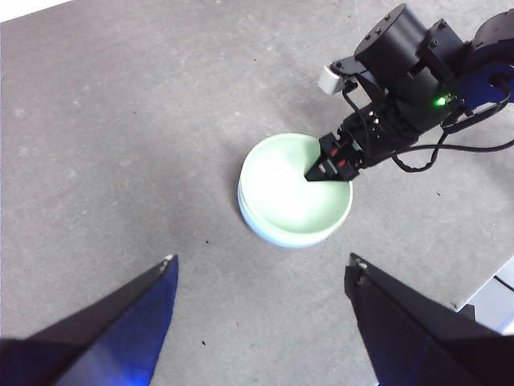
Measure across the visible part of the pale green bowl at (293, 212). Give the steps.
Real size ≈ 14.6 cm
Edge pixels: (254, 147), (326, 236)
Size in pixels = √((326 − 254)² + (236 − 147)²) = 114 px
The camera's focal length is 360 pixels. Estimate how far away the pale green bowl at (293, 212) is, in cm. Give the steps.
Distance from the camera = focal length × real size / size in pixels = 360 × 14.6 / 114 = 46.1 cm
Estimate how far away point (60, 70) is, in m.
0.60
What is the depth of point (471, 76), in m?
0.32
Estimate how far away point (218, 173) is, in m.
0.54
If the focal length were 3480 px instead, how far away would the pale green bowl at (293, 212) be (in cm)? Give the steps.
Distance from the camera = focal length × real size / size in pixels = 3480 × 14.6 / 114 = 445.7 cm
